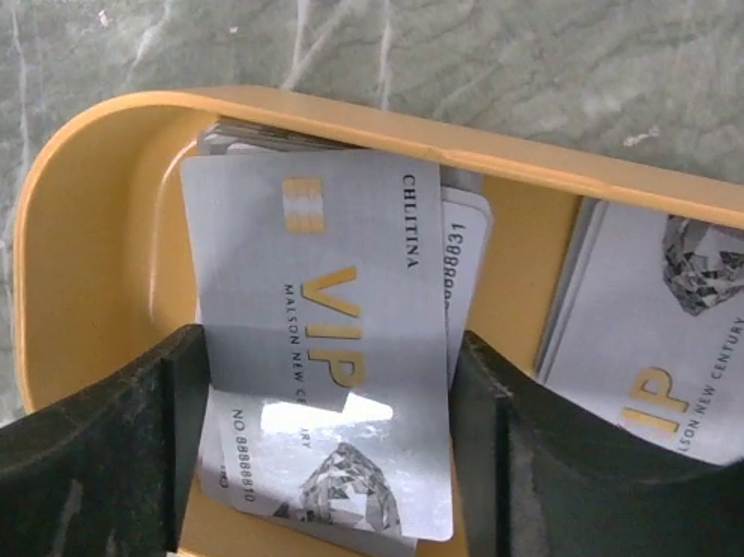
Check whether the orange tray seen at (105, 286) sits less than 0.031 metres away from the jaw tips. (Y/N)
N.
